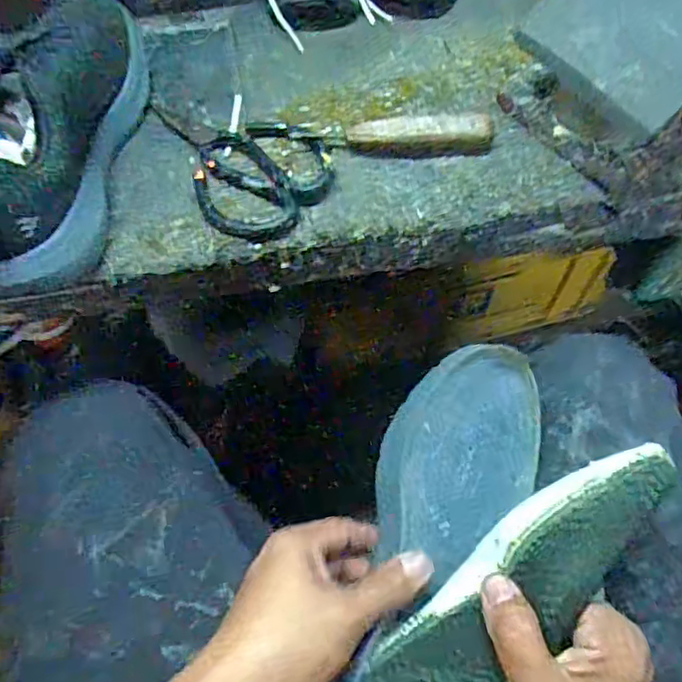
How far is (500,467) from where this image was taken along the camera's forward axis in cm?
42.4

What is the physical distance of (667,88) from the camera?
1.571 feet

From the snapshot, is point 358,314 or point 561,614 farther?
point 358,314

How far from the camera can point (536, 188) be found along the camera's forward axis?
1.563 feet

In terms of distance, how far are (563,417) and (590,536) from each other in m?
0.14

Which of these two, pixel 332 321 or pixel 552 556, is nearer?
pixel 552 556

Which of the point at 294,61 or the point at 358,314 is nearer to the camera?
the point at 358,314

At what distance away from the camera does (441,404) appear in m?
0.42

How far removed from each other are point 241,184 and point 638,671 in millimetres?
393

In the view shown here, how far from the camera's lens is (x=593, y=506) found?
330 mm

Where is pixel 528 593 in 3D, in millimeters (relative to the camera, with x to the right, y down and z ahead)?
(95, 128, 330)

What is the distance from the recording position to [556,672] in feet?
1.03

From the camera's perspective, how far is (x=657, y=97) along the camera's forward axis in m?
0.48

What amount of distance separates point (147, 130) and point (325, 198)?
167 millimetres

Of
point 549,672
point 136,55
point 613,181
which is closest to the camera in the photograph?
point 549,672

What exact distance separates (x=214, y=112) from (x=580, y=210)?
298mm

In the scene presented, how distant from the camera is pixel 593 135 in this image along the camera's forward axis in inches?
18.61

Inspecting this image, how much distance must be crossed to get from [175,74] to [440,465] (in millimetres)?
398

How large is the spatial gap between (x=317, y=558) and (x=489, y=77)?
15.28 inches

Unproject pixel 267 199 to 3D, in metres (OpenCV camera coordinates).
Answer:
(-0.054, -0.104, 0.480)

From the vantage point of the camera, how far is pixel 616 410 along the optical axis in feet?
1.49

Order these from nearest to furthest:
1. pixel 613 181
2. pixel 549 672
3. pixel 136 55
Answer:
1. pixel 549 672
2. pixel 613 181
3. pixel 136 55

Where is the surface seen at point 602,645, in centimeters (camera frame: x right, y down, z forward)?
(12.7, 14.8, 31.7)
